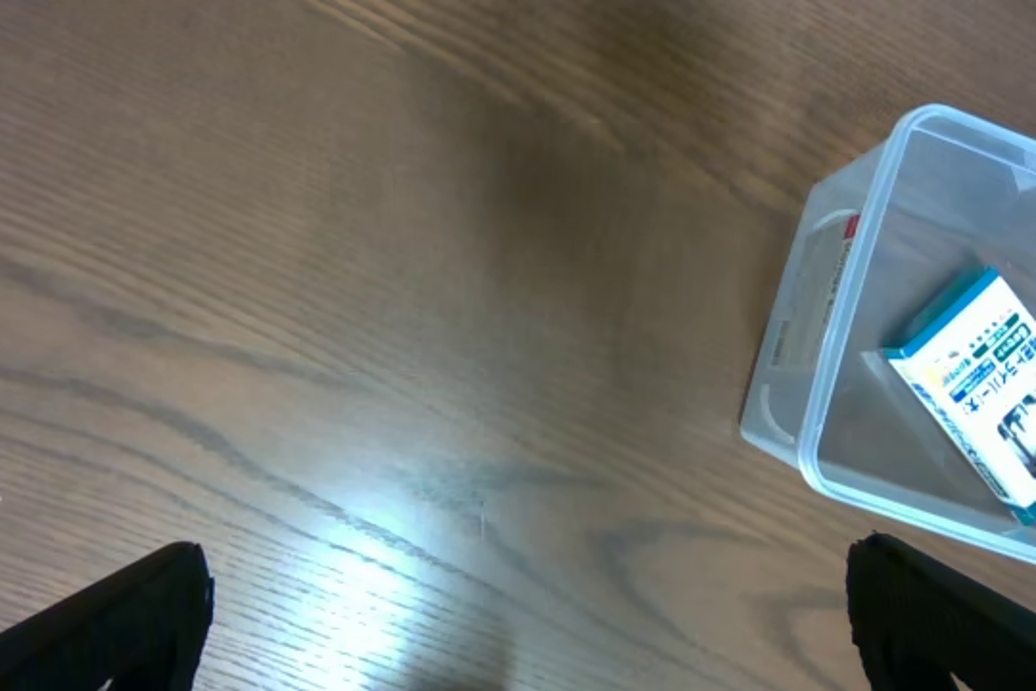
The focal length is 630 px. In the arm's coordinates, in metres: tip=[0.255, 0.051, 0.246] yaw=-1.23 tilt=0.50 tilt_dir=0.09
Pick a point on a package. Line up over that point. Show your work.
Package: pixel (1015, 409)
Spot straight below the gripper: (484, 419)
Offset right in the image ≈ 0.302 m
Offset up in the image ≈ 0.008 m
Image right, in the arm's axes = (cos(yaw), sin(yaw)) = (cos(-1.23), sin(-1.23)) = (0.334, -0.942)
Image up, in the arm's axes = (-sin(yaw), cos(yaw)) = (0.942, 0.334)
Move = offset right × image right + offset up × image up = 0.302 × (0.334, -0.942) + 0.008 × (0.942, 0.334) = (0.108, -0.282) m
Goal = tip + move = (0.255, 0.051) + (0.108, -0.282) = (0.363, -0.231) m
Distance to move = √(0.108² + (-0.282)²) = 0.302 m
Lined up to begin with (within 0.02 m)? 0.302 ≥ 0.02, so no
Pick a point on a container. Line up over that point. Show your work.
Container: pixel (964, 198)
Spot straight below the gripper: (484, 419)
Offset right in the image ≈ 0.280 m
Offset up in the image ≈ 0.133 m
Image right, in the arm's axes = (cos(yaw), sin(yaw)) = (cos(-1.23), sin(-1.23)) = (0.334, -0.942)
Image up, in the arm's axes = (-sin(yaw), cos(yaw)) = (0.942, 0.334)
Move = offset right × image right + offset up × image up = 0.280 × (0.334, -0.942) + 0.133 × (0.942, 0.334) = (0.219, -0.219) m
Goal = tip + move = (0.255, 0.051) + (0.219, -0.219) = (0.474, -0.168) m
Distance to move = √(0.219² + (-0.219)²) = 0.310 m
Lined up to begin with (within 0.02 m)? 0.310 ≥ 0.02, so no
